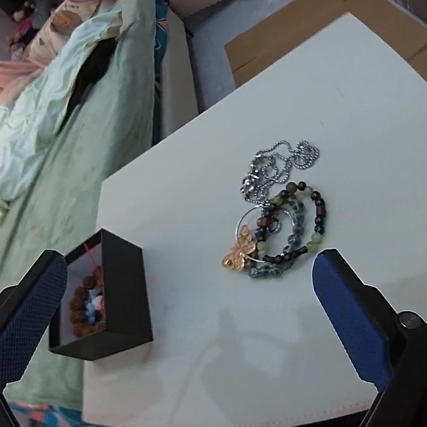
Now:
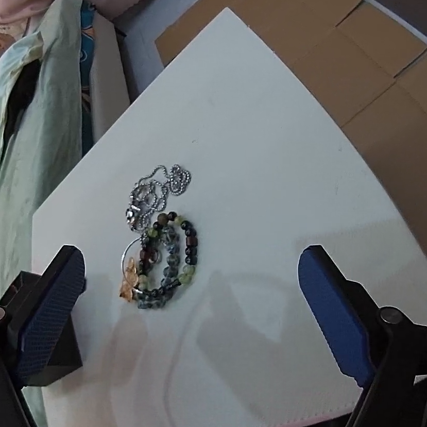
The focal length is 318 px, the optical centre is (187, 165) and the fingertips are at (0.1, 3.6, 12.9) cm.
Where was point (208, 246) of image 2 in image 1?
[335, 219]
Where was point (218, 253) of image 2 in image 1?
[344, 229]
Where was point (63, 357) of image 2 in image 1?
[127, 329]
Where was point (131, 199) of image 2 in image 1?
[251, 168]
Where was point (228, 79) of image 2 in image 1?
[355, 74]
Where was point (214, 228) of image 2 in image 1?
[341, 205]
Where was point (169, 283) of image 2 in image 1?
[293, 251]
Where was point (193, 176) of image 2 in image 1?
[321, 154]
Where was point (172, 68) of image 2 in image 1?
[291, 59]
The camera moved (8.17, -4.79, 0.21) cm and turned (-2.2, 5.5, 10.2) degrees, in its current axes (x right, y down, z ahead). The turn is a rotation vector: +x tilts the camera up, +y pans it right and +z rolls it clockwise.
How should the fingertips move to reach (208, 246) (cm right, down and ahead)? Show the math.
In image 1: (335, 219)
Lens distortion: too large to triangulate
Depth ≈ 22.9 cm
Right of the camera ≈ 1.5 cm
Down from the camera ≈ 6.0 cm
From the fingertips = (right, down, depth) − fingertips = (1.5, 6.0, 22.9) − (0.1, 3.6, 12.9) = (1.4, 2.4, 10.0) cm
Is that point where the fingertips would close? no
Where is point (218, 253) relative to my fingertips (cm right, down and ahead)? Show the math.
In image 1: (344, 229)
Lens distortion: too large to triangulate
Depth ≈ 22.0 cm
Right of the camera ≈ 2.2 cm
Down from the camera ≈ 6.3 cm
From the fingertips = (right, down, depth) − fingertips = (2.2, 6.3, 22.0) − (0.1, 3.6, 12.9) = (2.1, 2.7, 9.1) cm
Is that point where the fingertips would close? no
